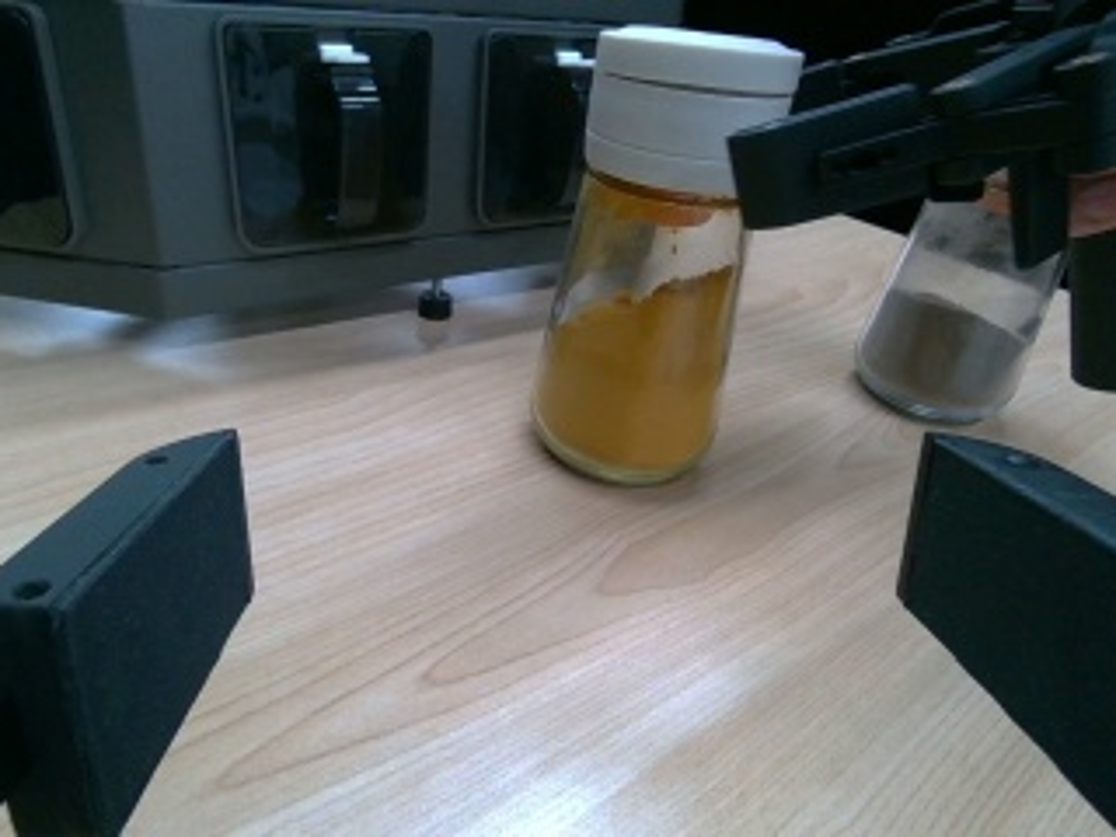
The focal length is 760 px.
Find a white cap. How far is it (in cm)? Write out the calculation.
Position in the image: (688, 85)
Opposite edges: (590, 99), (770, 121)
Apparent size = sqrt((770 - 590)^2 + (121 - 99)^2) = 181 px
Physical size ≈ 5.3 cm
Distance from the camera = focal length * physical size / apparent size = 760 * 5.3 / 181 = 22.3 cm
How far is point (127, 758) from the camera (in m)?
0.071
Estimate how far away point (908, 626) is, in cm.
23.2
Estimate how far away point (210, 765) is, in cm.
17.0
